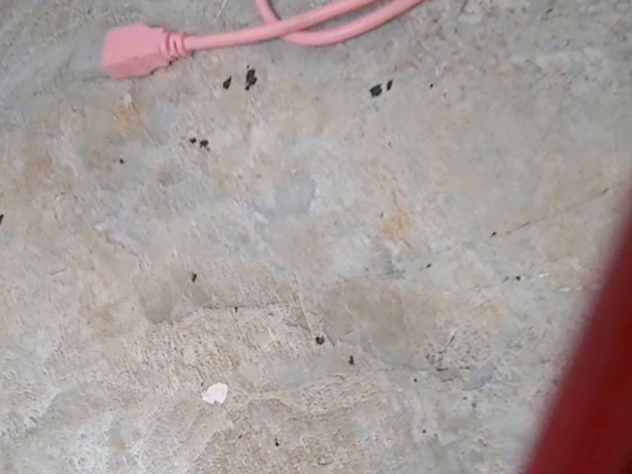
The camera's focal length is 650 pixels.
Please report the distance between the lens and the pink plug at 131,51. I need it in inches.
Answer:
10 inches
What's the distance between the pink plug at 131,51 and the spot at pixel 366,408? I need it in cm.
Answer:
15 centimetres
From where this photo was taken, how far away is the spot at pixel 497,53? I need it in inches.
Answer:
9 inches
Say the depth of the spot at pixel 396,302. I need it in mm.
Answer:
198 millimetres
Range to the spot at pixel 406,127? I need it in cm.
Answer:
22 centimetres
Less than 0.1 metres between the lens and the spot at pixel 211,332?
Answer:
Nope
